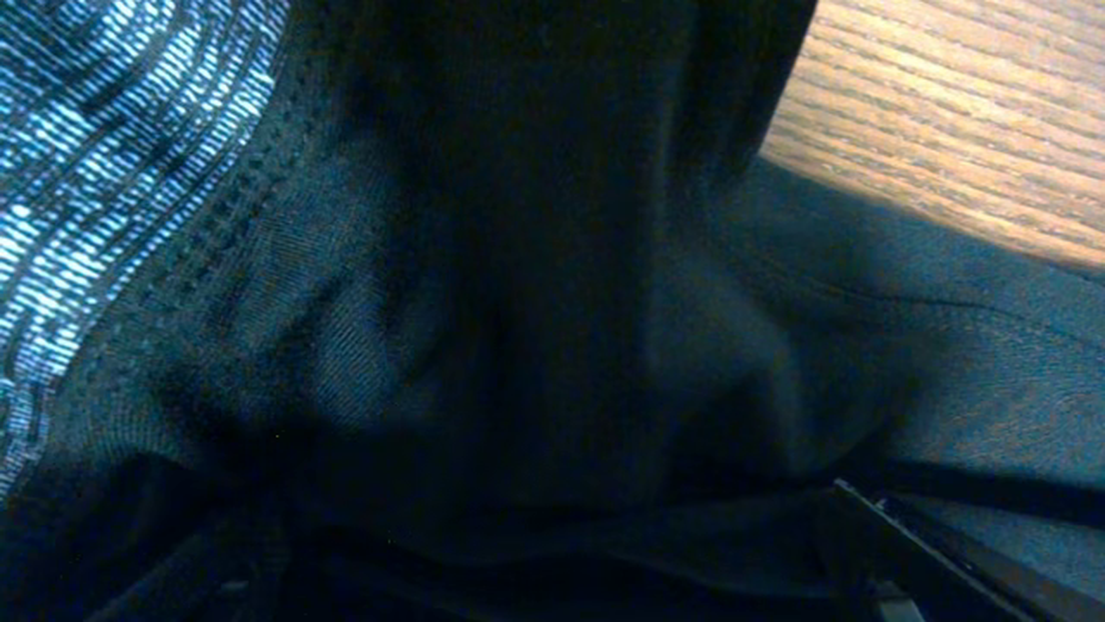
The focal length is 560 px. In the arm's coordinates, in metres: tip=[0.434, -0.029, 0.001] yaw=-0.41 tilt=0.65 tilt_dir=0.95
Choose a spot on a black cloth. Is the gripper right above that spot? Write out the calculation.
Black cloth: at (486, 379)
Spot straight below the gripper: (543, 500)
Gap right in the picture ≈ -0.012 m
Gap up in the picture ≈ 0.022 m
Picture right, in the arm's axes = (cos(yaw), sin(yaw)) = (cos(-0.41), sin(-0.41)) = (0.917, -0.399)
Picture up, in the arm's axes = (-sin(yaw), cos(yaw)) = (0.399, 0.917)
Move = gap right × picture right + gap up × picture up = -0.012 × (0.917, -0.399) + 0.022 × (0.399, 0.917) = (-0.002, 0.025) m
Target = tip + move = (0.434, -0.029) + (-0.002, 0.025) = (0.432, -0.004) m
Distance to move = √((-0.002)² + 0.025²) = 0.025 m
Lined up (within 0.02 m)? 0.025 ≥ 0.02, so no
